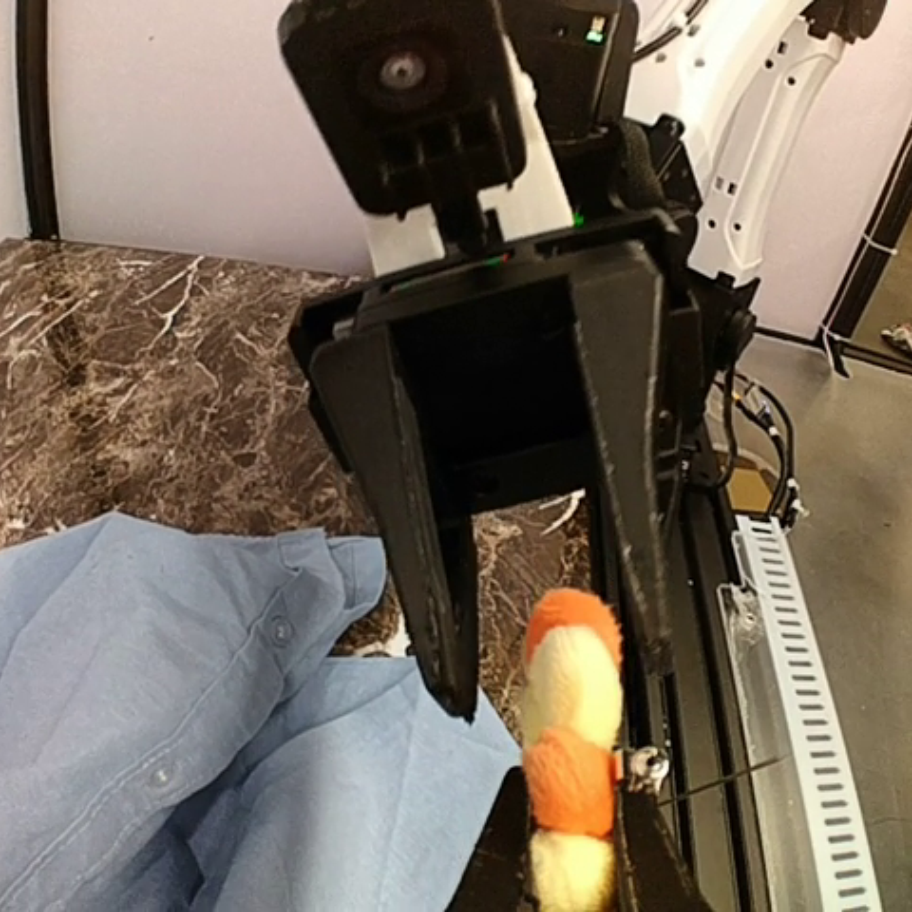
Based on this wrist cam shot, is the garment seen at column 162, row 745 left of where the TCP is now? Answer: Yes.
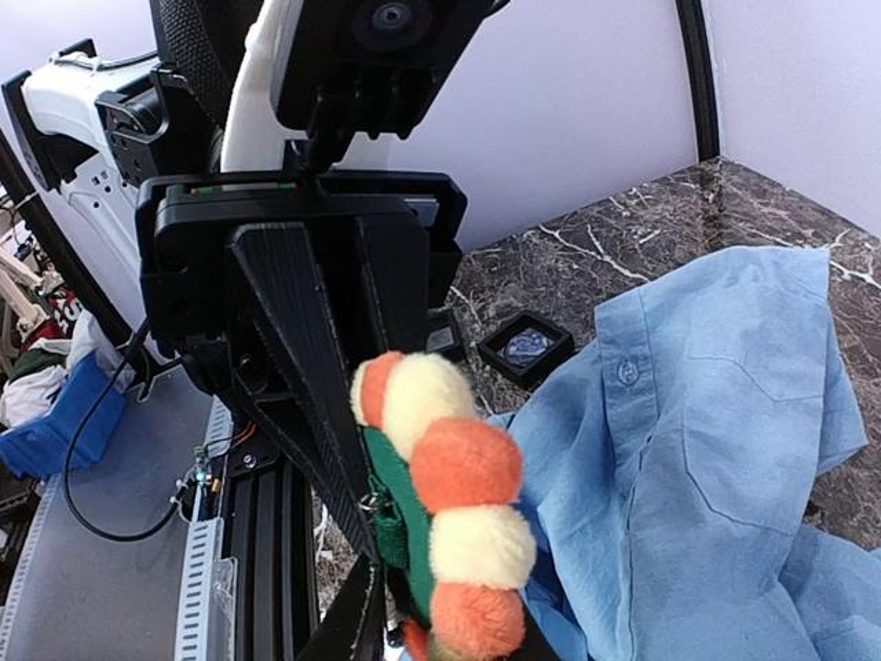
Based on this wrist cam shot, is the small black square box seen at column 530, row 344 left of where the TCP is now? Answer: No.
